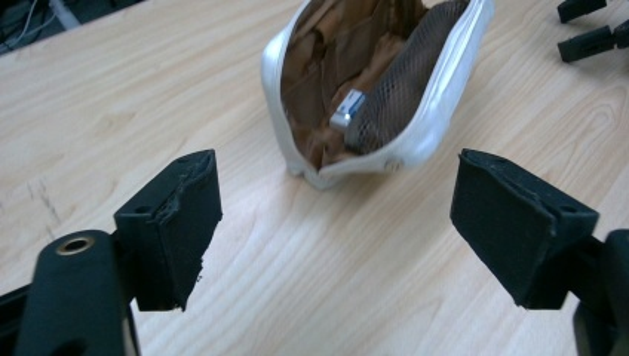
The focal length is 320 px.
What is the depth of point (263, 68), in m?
0.193
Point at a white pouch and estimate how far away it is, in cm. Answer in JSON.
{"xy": [333, 58], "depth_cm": 26.1}
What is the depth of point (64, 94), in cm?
31.4
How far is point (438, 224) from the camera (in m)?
0.233
